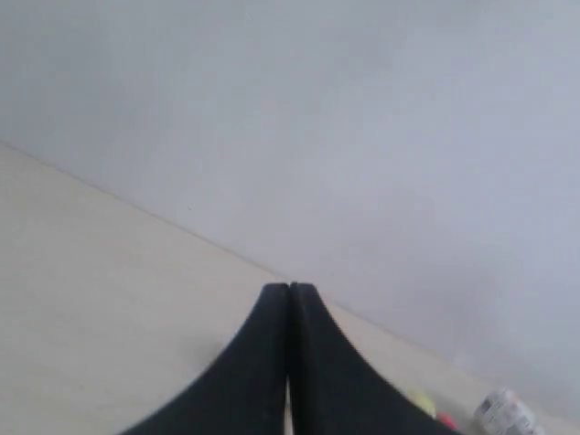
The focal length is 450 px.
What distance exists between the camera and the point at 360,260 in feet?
2.42

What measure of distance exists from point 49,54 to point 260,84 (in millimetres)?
281

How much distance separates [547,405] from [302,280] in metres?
0.52

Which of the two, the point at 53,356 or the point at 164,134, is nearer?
the point at 53,356

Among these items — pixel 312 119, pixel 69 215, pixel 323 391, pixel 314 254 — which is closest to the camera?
pixel 323 391

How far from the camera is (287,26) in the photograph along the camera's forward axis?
1.930 ft

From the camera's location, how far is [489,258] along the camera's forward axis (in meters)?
0.74

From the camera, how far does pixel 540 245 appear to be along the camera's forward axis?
732mm

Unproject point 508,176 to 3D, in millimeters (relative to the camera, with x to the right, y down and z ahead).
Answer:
(330, -62, 686)

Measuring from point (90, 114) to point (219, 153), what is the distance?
186 millimetres

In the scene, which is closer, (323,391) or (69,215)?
(323,391)

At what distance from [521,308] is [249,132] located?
542mm

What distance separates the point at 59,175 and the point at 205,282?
27.1 cm

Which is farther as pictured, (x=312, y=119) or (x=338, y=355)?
(x=312, y=119)

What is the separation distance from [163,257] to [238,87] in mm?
255

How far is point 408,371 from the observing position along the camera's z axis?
2.310 feet

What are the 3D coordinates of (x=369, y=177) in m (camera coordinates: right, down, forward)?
(0.120, -0.060, 0.681)

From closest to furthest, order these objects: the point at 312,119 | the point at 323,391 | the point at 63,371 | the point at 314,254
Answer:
the point at 323,391
the point at 63,371
the point at 312,119
the point at 314,254

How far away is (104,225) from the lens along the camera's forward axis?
0.60m

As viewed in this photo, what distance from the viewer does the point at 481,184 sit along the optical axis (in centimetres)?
69.0

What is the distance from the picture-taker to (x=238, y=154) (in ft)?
2.17

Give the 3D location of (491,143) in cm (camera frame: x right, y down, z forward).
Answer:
(29.6, -11.0, 66.3)

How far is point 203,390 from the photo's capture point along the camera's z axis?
2.78 inches
